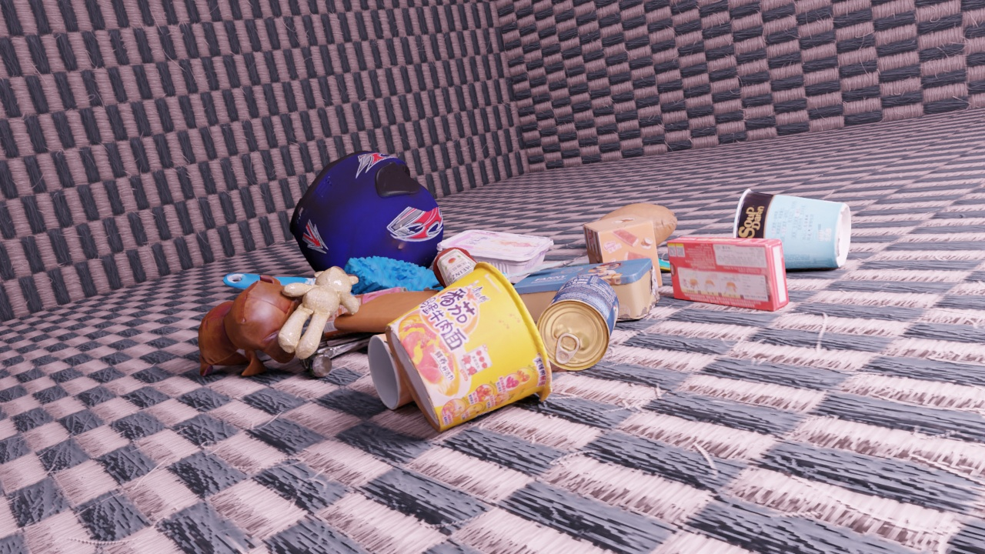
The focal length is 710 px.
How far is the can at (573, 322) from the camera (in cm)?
75.9
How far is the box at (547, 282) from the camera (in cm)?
89.6
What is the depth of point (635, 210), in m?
1.218
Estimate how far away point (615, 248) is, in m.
0.950
